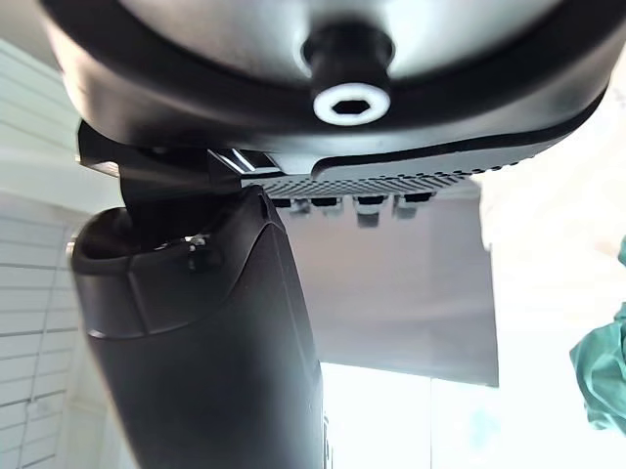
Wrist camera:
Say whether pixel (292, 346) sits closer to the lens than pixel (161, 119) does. No.
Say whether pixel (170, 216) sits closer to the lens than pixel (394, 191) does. Yes.
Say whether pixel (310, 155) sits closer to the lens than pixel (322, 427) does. Yes.
